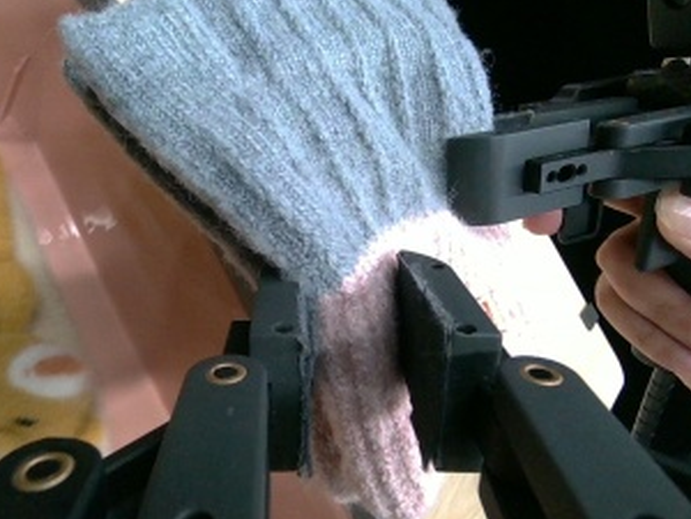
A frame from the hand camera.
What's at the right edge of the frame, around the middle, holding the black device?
It's a person's hand.
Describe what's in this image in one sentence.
Black gripper jaws are closed around a fuzzy blue and pink knitted sock, with another black gripper and a person's hand on the right and a pinkish surface on the left.
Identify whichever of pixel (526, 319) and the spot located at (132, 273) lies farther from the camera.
Between pixel (526, 319) and the spot located at (132, 273), the more distant from the lens is the spot located at (132, 273).
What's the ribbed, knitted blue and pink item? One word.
Sock
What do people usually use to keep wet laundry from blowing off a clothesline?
Clothes pegs
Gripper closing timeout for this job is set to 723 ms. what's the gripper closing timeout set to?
723 ms
